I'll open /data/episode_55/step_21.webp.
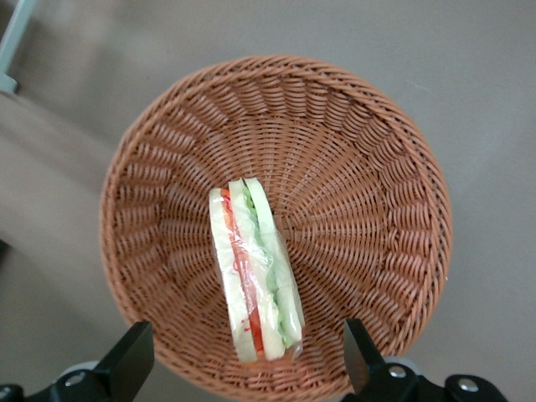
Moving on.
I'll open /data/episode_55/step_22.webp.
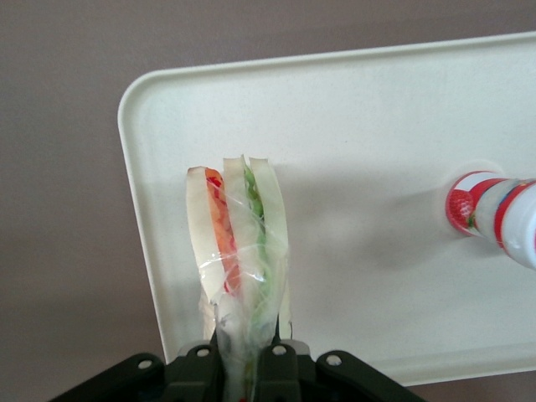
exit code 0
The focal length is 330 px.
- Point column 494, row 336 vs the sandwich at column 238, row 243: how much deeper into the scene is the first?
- 13.3 centimetres.
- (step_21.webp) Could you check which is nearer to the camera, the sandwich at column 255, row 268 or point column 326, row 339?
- The sandwich at column 255, row 268.
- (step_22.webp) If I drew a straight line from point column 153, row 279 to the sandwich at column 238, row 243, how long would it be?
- 13.3 centimetres.
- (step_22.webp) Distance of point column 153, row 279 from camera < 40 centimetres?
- Yes.
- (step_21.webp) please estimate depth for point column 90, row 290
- 34.6 centimetres.
